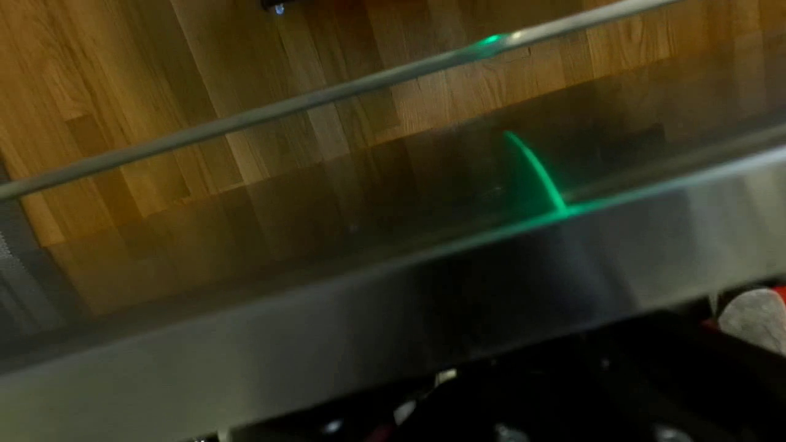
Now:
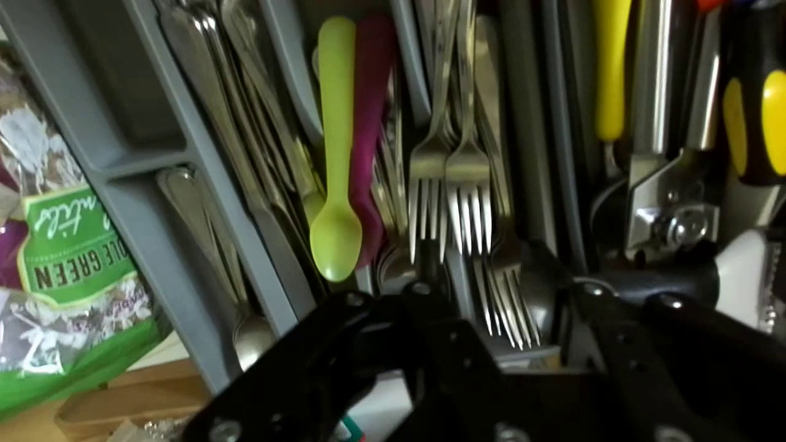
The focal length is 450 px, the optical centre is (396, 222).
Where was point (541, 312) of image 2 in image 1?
moved
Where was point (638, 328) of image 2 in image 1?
on the gripper
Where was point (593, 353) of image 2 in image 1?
on the gripper
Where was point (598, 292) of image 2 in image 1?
on the gripper
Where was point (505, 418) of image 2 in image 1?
on the gripper
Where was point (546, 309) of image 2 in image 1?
on the gripper
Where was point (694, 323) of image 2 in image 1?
on the gripper
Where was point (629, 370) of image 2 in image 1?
on the gripper
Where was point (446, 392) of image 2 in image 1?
on the gripper
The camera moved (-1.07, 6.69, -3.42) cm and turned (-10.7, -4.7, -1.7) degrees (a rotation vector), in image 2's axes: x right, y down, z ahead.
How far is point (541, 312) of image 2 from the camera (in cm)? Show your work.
In image 1: it moved, so can't triangulate
Depth ≈ 15.0 cm
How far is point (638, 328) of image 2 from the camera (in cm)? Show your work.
In image 1: it moves with the camera, so can't triangulate
Depth ≈ 10.1 cm
